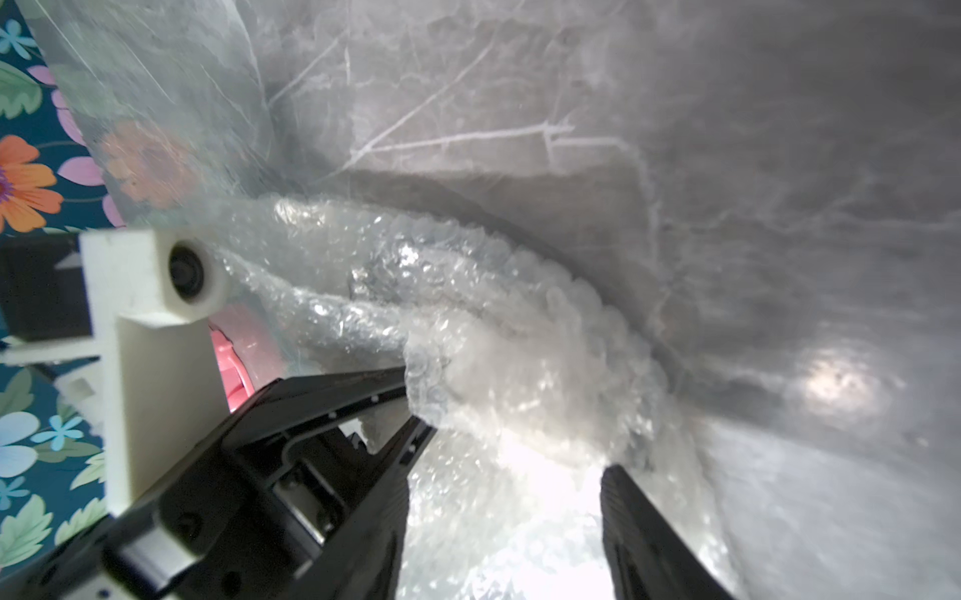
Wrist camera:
So if I just push forward from here, do I pass within 20mm of the bubble wrap seen at (522,484)?
Answer:
no
Would the hand remain short of the bubble wrap seen at (522,484) following a 50mm forward move along its axis?
Answer:
no
